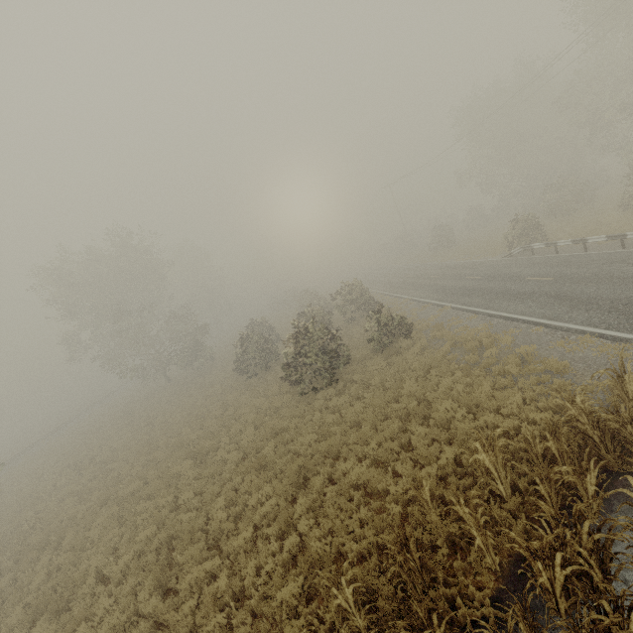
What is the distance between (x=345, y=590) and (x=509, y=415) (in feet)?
21.4

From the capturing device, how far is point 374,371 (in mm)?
15421

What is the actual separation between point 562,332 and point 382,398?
7065 millimetres

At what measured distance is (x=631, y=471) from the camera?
6457mm

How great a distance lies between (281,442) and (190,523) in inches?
163

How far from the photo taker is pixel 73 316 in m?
29.4

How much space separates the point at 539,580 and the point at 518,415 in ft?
15.7

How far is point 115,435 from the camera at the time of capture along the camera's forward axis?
25.3 metres

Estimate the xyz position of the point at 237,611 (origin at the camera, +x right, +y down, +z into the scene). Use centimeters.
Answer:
(-174, 651, 699)

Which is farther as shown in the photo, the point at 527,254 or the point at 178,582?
the point at 527,254

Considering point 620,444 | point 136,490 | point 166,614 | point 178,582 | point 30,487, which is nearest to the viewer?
point 620,444

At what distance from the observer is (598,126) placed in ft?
85.7

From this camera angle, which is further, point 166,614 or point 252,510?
point 252,510

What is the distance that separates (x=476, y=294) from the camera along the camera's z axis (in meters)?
19.3

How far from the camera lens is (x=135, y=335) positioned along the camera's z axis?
98.4 ft

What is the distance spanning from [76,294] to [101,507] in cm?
2101

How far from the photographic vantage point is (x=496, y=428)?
29.1 ft

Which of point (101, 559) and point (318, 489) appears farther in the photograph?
point (101, 559)

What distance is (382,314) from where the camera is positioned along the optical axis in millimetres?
17361

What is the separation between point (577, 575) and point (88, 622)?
11.3m

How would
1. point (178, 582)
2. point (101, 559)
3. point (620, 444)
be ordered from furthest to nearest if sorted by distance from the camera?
point (101, 559), point (178, 582), point (620, 444)

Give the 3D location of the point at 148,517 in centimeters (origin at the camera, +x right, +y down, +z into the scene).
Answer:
(-655, 783, 1235)
